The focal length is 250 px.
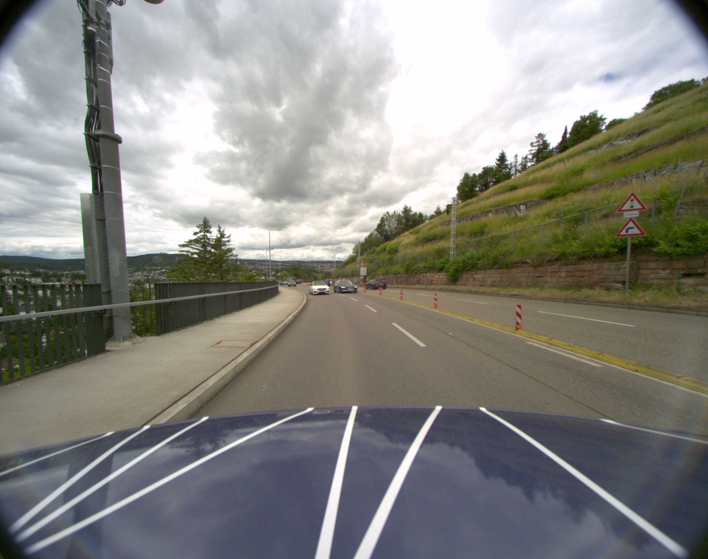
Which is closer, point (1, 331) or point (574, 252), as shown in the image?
point (1, 331)

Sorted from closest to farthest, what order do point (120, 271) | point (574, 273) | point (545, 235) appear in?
1. point (120, 271)
2. point (574, 273)
3. point (545, 235)

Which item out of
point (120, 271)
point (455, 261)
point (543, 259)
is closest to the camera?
point (120, 271)

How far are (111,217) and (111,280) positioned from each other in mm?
1266

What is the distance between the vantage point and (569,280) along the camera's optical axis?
12.4m

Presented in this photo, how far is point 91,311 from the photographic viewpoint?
4.48m

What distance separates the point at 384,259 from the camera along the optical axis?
41823mm

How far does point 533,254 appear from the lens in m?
14.9

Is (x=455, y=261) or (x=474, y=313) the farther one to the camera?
(x=455, y=261)

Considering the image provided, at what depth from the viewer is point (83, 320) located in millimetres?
4133

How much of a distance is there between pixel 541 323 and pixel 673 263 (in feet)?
19.9

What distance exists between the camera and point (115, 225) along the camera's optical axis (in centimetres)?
504

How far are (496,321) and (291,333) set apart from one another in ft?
23.3

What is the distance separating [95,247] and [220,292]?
4512 millimetres

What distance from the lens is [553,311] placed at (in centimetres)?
1017

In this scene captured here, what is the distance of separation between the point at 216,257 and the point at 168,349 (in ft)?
86.6

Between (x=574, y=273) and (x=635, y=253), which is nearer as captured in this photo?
(x=635, y=253)

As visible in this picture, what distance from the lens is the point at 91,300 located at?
445cm

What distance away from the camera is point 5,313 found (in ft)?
10.9

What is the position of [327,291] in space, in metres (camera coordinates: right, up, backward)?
(-2.91, -0.99, -25.74)

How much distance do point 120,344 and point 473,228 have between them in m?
31.4

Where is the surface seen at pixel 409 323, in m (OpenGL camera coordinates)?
(1.91, -1.48, -8.85)

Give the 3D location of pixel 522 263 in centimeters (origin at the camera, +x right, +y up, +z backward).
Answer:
(1049, 117, -1558)
